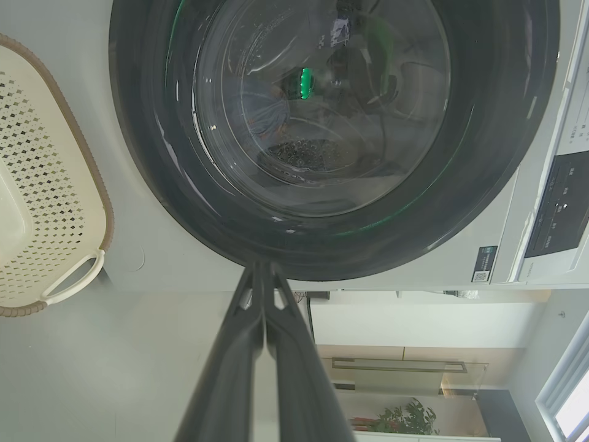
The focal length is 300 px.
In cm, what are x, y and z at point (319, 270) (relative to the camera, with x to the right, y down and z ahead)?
(3.6, 7.3, 44.1)

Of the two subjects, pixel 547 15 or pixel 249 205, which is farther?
pixel 249 205

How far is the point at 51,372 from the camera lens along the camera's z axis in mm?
447

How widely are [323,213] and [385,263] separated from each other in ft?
0.364

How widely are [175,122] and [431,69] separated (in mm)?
313

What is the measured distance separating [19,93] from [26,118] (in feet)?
0.110

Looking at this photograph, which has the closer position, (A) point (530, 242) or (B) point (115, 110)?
(B) point (115, 110)

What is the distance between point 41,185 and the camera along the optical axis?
1.239ft

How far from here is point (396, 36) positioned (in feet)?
1.197

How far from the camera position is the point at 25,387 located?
0.399m

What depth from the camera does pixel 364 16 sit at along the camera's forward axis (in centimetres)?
35.5

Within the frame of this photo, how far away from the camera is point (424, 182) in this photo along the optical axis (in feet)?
1.274

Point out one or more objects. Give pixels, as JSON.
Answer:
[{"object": "clothes", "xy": [259, 116]}, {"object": "dark control panel", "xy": [569, 203]}]

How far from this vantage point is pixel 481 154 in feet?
1.149

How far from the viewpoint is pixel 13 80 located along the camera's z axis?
298mm

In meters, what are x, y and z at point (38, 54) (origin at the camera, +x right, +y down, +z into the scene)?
(-0.316, -0.209, 0.333)

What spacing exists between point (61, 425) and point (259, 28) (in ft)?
2.306
